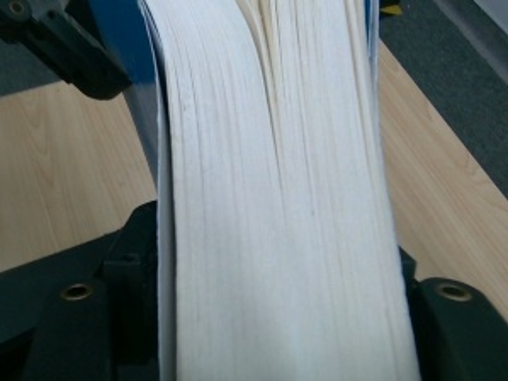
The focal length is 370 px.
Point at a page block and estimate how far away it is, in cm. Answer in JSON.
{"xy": [277, 170], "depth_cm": 7.2}
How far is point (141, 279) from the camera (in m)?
0.074
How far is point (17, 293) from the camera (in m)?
0.282
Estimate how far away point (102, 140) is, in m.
0.425
